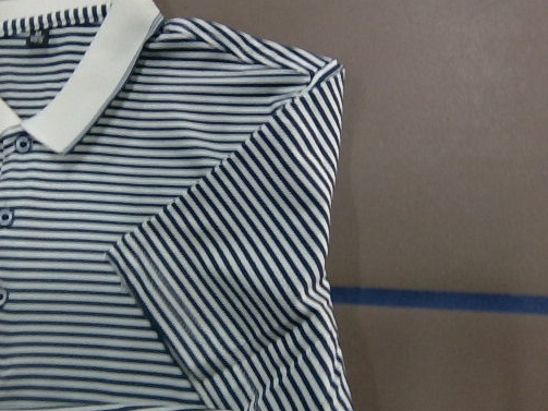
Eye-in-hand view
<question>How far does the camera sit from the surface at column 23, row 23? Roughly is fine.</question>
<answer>about 35 cm</answer>
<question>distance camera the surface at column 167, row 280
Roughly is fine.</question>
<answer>about 29 cm</answer>
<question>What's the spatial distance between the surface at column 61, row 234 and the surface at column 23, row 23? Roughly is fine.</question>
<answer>about 16 cm</answer>
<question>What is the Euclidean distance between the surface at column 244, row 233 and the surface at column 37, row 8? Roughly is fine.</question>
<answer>about 23 cm</answer>
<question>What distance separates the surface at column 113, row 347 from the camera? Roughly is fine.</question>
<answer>about 29 cm</answer>
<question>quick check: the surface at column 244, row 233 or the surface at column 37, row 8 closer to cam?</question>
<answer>the surface at column 244, row 233</answer>
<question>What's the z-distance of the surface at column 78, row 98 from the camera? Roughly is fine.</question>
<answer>about 33 cm</answer>
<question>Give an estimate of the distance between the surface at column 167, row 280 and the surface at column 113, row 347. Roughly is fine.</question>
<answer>about 5 cm</answer>
